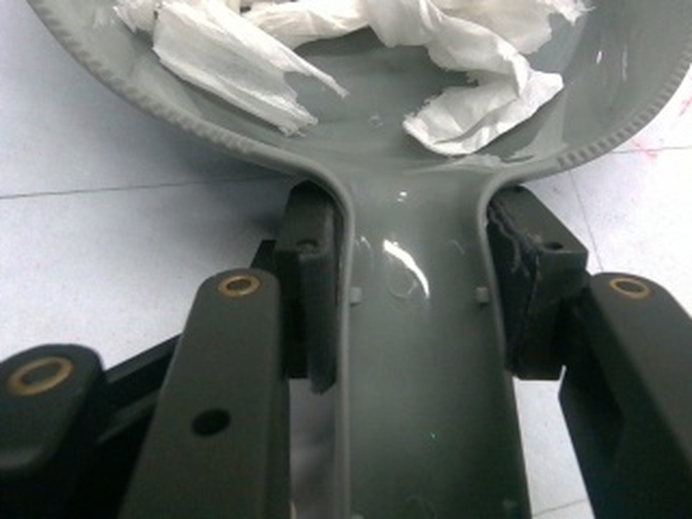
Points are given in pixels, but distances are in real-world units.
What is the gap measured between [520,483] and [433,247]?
0.145 feet

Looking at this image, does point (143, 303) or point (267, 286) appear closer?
point (267, 286)

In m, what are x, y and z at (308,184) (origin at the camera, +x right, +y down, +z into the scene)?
(-0.008, -0.016, 0.104)

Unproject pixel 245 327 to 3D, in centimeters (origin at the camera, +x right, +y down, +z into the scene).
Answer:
(-1.4, 1.0, 6.7)

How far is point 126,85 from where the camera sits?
92mm

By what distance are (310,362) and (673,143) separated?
138 millimetres

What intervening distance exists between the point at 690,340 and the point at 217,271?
93mm

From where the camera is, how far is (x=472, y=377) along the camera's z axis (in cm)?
8.0

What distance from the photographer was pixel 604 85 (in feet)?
0.390

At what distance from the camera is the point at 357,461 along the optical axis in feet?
0.246

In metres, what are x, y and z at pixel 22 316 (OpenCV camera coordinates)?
(-0.068, 0.012, 0.103)

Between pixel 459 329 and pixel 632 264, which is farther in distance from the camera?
pixel 632 264

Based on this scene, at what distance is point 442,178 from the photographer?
0.102 metres

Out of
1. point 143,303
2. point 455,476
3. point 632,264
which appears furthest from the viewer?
point 632,264

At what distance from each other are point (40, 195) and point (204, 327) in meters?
0.071

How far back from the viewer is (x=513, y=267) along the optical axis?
82mm

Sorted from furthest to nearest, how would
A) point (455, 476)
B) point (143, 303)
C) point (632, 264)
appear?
point (632, 264)
point (143, 303)
point (455, 476)

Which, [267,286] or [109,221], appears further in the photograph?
[109,221]

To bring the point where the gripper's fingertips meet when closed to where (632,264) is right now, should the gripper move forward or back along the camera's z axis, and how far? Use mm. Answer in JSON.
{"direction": "forward", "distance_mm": 20}

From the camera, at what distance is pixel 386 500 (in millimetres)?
72

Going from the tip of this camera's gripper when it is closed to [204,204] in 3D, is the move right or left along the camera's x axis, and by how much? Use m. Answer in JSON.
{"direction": "left", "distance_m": 0.046}

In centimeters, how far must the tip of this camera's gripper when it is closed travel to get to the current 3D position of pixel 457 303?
2.6

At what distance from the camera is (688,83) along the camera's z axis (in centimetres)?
15.3

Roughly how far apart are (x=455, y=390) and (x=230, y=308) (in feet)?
0.130

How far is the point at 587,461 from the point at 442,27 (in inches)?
4.09

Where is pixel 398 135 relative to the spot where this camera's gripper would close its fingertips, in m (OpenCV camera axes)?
(0.002, -0.028, 0.014)

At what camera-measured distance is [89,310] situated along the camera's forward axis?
0.105 metres
